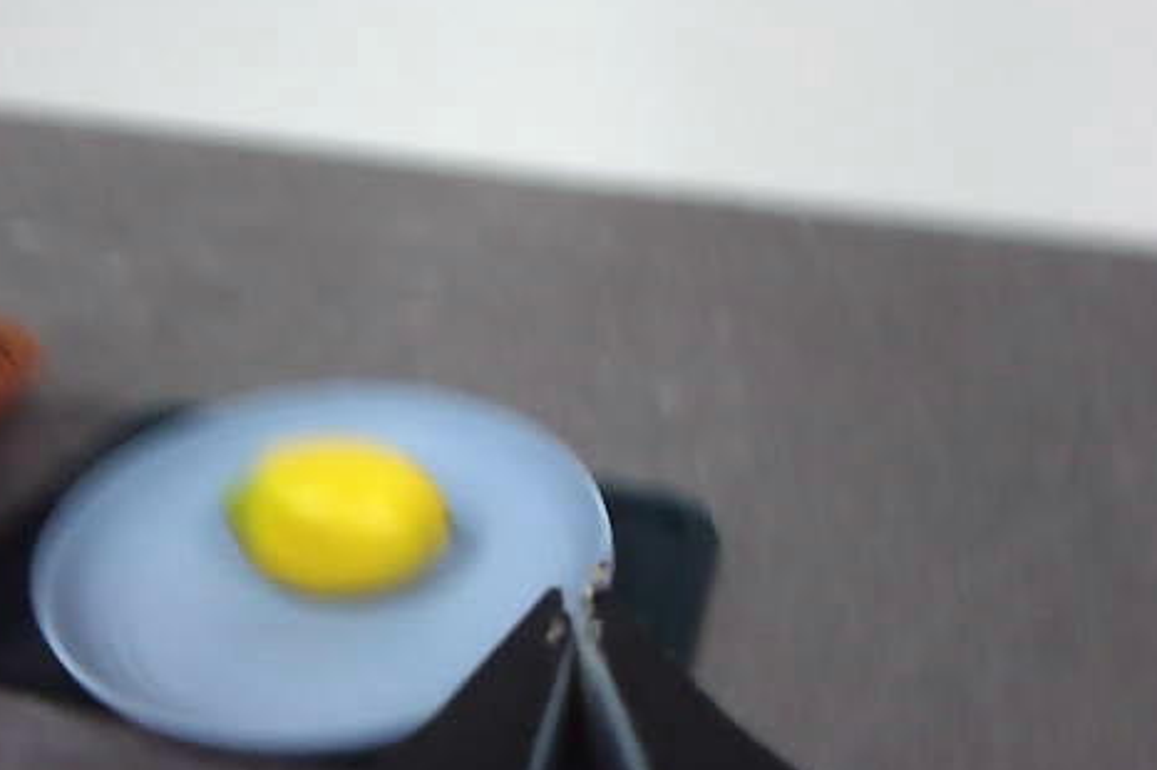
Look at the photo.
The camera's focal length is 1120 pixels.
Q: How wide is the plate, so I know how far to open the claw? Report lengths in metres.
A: 0.192 m.
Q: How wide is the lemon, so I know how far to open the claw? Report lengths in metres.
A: 0.075 m.
